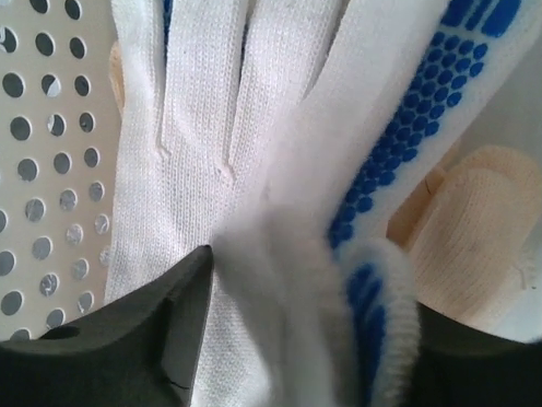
What's the distance from my viewpoint to the spot at (533, 147)? Round it.

approximately 14 cm

Can you tell me which is farther away, the spot at (127, 216) or the spot at (451, 101)?

the spot at (127, 216)

i need the depth for the spot at (372, 204)
Round it.

approximately 11 cm

I want to know how far the spot at (340, 137) is from the spot at (171, 289). Round it.

approximately 6 cm

